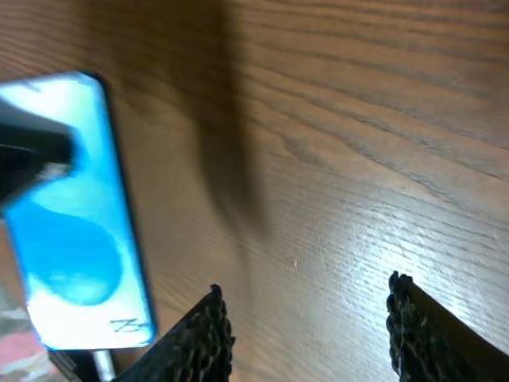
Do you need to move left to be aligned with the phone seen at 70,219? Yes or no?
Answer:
Yes.
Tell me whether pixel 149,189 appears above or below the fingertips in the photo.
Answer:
Above.
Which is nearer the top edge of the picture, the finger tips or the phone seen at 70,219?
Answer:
The phone seen at 70,219.
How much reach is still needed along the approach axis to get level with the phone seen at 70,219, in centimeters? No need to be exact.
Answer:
9 cm.
